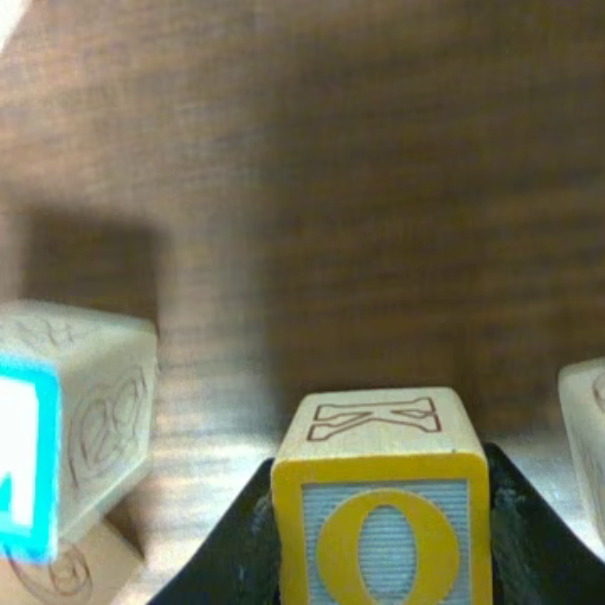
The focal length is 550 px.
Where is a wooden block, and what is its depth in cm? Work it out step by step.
Location: (380, 488)
Endpoints: (273, 500), (488, 494)
Span in the image = sqrt((488 - 273)**2 + (500 - 494)**2) = 215 px
True span ~ 3.1 cm
Depth = focal length * true span / span in the image = 550 * 3.1 / 215 = 7.9 cm
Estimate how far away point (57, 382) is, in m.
0.078
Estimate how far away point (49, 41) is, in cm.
9.9
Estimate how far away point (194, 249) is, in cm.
10.3
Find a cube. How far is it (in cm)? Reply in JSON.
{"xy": [14, 384], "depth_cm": 7.7}
